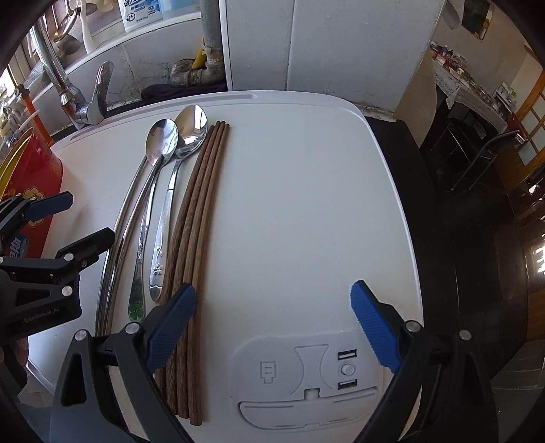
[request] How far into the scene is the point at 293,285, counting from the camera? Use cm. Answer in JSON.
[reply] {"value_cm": 12.9}
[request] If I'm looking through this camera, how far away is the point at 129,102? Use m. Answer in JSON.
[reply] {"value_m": 0.310}
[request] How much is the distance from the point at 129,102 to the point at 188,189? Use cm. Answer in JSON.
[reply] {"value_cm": 37.9}
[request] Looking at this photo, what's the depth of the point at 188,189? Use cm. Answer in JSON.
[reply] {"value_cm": 15.3}
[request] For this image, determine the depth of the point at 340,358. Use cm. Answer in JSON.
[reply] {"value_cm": 10.8}
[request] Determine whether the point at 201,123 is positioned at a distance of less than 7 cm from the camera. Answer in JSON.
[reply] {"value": false}
